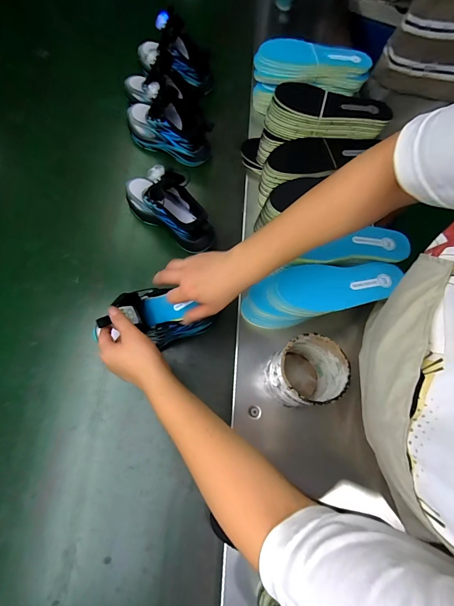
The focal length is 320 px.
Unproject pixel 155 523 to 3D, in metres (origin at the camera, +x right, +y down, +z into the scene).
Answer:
(-0.100, 0.299, 0.447)

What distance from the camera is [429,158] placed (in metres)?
0.259

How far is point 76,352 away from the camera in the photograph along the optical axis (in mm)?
509

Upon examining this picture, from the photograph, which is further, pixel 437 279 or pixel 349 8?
pixel 349 8

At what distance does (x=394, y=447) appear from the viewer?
0.749ft

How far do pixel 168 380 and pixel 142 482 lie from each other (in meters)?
0.215

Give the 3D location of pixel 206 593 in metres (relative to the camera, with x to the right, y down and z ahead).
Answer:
(-0.029, 0.369, 0.430)

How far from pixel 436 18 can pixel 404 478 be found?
0.861 m

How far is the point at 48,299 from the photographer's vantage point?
528mm

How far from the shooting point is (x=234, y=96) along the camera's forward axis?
0.679m

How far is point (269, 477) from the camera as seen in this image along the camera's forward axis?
0.940 feet

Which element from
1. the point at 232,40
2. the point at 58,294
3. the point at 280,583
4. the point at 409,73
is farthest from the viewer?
the point at 232,40

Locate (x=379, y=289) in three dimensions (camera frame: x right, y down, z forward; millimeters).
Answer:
(207, -21, 456)

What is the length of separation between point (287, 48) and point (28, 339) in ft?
2.256

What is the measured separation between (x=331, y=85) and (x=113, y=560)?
0.845 metres

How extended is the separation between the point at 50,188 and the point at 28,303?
23.1 centimetres

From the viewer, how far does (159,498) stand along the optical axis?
45.7cm

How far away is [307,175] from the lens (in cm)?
49.7

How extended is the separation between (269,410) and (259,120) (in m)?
0.605

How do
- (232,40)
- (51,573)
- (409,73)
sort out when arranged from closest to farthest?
(51,573)
(409,73)
(232,40)

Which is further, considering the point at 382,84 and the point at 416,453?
the point at 382,84

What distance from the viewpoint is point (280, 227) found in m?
0.345
